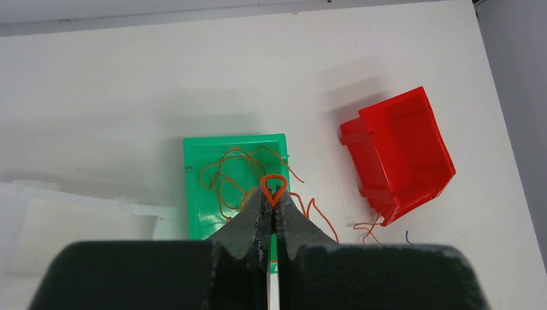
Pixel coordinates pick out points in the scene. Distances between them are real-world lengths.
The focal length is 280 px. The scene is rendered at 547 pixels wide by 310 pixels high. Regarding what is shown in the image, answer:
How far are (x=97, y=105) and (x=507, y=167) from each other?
725 millimetres

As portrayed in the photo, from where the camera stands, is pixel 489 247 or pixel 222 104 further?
pixel 489 247

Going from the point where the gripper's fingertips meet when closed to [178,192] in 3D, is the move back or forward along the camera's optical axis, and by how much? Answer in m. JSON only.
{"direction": "forward", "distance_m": 0.224}

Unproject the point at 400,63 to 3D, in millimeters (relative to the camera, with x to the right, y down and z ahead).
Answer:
(221, -169, 501)

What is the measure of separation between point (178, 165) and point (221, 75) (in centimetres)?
14.3

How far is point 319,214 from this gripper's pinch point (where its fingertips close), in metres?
0.295

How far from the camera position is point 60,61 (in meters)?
0.348

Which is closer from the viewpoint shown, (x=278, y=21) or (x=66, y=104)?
(x=66, y=104)

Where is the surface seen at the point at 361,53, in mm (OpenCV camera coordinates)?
(144, -178, 479)

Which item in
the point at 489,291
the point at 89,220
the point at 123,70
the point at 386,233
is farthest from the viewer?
the point at 489,291

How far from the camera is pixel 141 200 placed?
359 millimetres

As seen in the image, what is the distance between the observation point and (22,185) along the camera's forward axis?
0.264 m

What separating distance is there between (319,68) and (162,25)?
0.792 feet

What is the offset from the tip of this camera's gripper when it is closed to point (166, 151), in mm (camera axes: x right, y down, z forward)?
(-147, -27, 225)

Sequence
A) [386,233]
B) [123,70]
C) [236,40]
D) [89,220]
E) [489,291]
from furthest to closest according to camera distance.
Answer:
[489,291]
[386,233]
[236,40]
[123,70]
[89,220]

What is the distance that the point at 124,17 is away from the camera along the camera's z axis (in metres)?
0.377

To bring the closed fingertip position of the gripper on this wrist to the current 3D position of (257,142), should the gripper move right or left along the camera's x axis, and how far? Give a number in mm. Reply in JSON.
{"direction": "left", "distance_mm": 23}

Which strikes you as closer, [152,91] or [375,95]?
[152,91]

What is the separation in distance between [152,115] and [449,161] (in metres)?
0.428

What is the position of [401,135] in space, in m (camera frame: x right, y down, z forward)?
(0.208, -0.037, 0.469)

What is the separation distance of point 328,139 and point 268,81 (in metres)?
0.130

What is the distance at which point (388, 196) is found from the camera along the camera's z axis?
1.273 ft

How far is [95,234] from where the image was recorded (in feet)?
1.120

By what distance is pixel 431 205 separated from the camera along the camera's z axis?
19.30 inches

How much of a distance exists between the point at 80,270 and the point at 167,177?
361 mm

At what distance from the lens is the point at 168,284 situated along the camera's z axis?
3.1 centimetres

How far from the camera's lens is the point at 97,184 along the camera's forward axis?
1.139ft
